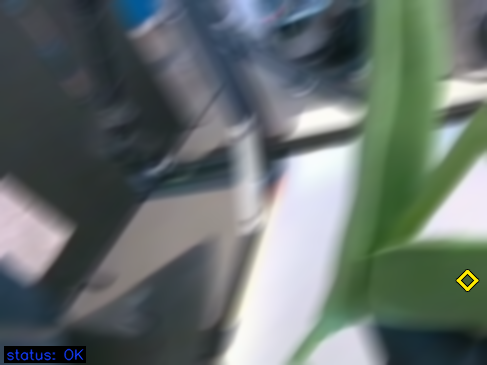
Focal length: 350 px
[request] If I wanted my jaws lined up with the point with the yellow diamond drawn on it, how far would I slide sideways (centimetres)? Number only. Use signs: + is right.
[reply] 2.4
